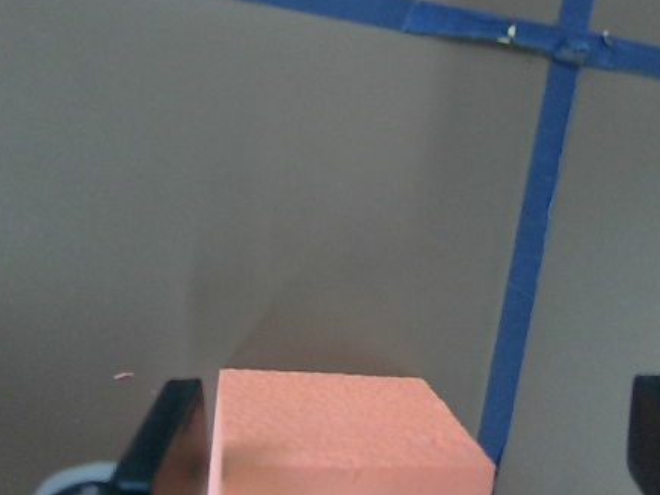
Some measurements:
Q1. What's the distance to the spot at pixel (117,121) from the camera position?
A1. around 18.9 centimetres

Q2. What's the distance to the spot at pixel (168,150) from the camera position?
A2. around 19.2 centimetres

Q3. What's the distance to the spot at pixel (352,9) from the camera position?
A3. around 19.5 centimetres

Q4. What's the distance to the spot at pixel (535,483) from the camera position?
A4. around 22.2 centimetres

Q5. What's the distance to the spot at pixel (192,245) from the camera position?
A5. around 19.7 centimetres

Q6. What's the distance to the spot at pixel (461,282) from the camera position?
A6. around 21.0 centimetres

